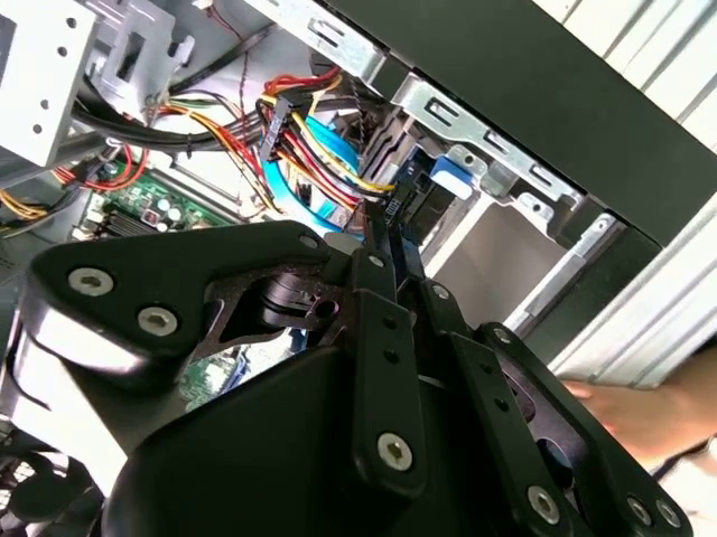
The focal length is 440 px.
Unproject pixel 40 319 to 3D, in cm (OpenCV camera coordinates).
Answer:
(-4.6, 0.8, 6.4)

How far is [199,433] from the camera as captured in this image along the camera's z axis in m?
0.061

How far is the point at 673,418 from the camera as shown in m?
0.412

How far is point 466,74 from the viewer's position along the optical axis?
5.83 inches

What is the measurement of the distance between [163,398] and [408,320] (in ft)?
0.166

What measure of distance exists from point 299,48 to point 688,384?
0.458 m

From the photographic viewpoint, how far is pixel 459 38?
143 mm

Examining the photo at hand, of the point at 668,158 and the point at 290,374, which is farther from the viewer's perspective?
the point at 668,158

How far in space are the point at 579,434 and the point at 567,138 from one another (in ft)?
0.353

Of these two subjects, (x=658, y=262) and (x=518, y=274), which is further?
(x=658, y=262)

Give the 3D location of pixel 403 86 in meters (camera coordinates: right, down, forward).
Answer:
(0.016, -0.063, 0.154)

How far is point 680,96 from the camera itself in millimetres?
320

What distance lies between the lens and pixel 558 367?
1.395 ft

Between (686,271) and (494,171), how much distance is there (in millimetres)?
305

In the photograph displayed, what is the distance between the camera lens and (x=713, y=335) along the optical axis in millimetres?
415

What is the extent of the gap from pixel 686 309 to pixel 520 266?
0.277m

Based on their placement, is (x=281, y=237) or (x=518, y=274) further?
(x=518, y=274)

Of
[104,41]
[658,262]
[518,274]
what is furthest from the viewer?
[658,262]

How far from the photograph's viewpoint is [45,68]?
0.154m

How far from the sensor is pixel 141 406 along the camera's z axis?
0.068 metres

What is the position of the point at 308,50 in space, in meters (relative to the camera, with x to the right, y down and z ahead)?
(-0.032, -0.144, 0.294)

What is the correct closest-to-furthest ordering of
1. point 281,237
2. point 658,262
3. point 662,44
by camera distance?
point 281,237 < point 662,44 < point 658,262

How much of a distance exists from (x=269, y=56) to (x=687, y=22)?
285 millimetres
